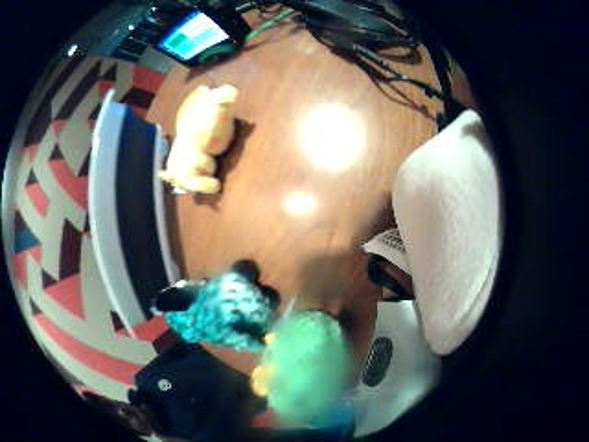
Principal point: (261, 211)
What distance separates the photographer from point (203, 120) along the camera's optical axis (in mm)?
102

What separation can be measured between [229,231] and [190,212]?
7.7cm

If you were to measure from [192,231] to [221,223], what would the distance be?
0.062m

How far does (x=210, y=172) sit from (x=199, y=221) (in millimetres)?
82

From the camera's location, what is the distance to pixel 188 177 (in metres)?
0.122

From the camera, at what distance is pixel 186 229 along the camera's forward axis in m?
0.205

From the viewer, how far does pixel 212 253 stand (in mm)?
182

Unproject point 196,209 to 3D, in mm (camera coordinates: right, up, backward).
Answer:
(-93, 3, -193)

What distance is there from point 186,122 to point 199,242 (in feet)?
0.502

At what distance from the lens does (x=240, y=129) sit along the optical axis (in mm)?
152

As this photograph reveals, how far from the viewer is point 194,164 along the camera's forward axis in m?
0.121

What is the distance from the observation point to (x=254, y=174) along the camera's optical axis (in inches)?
5.78

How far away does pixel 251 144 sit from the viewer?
147 mm

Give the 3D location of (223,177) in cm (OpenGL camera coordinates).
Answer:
(-4.5, 4.1, -16.6)

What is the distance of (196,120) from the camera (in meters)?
0.103

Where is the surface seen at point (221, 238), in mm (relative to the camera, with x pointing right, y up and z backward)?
(-49, -34, -172)

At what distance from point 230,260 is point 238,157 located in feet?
0.403
